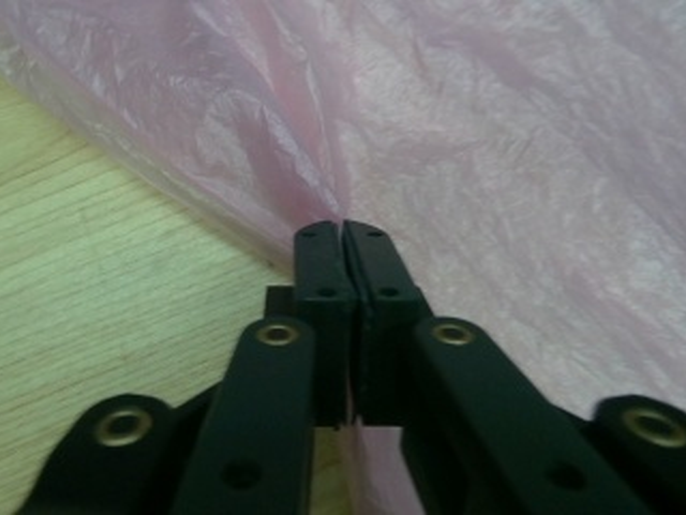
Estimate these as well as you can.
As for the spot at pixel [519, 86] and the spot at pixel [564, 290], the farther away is the spot at pixel [519, 86].
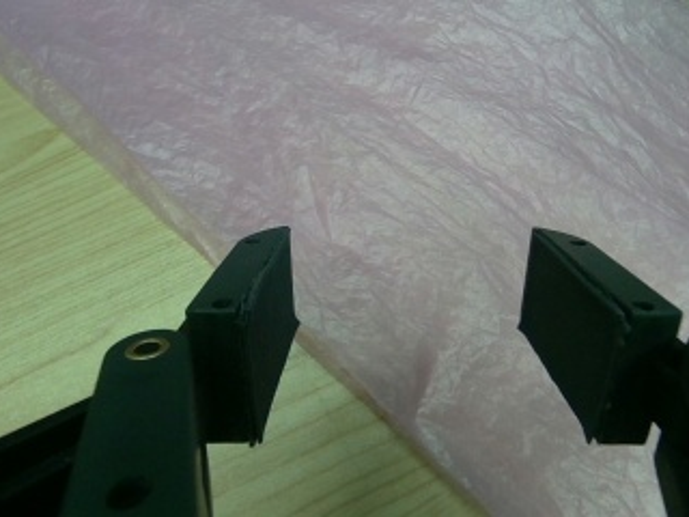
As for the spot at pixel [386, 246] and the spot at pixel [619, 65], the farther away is the spot at pixel [619, 65].
